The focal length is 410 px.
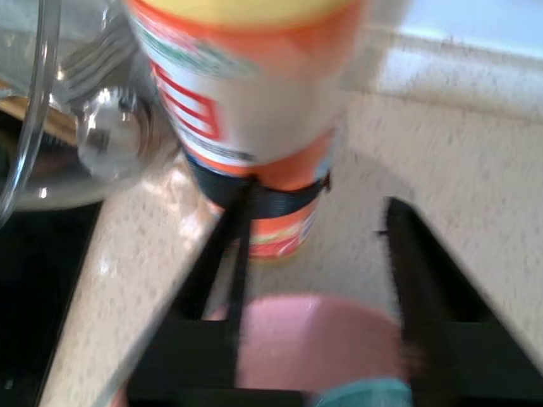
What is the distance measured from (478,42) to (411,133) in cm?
7.7

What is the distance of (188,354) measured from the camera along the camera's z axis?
7.7cm

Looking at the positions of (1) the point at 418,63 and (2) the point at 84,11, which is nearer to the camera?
(2) the point at 84,11

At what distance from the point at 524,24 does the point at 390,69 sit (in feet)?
0.29

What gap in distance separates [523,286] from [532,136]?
0.11 metres

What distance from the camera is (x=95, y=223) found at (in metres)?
0.26

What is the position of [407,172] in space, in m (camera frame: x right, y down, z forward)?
(0.092, -0.021, 0.277)

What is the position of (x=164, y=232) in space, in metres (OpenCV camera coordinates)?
(-0.066, 0.018, 0.254)

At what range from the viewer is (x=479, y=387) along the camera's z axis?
73mm

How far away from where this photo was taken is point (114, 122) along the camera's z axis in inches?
8.65

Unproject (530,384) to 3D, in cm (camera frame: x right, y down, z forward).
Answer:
(4.7, 3.3, 7.3)

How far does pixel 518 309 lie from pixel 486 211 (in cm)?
6.5

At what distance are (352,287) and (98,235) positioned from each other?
16.1 cm

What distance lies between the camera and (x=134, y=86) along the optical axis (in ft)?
0.75

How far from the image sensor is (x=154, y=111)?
0.735ft

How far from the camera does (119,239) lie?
0.838 feet

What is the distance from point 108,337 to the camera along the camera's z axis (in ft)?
0.78

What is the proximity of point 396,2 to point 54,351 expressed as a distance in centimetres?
30.2

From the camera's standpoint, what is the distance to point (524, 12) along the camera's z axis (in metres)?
0.26
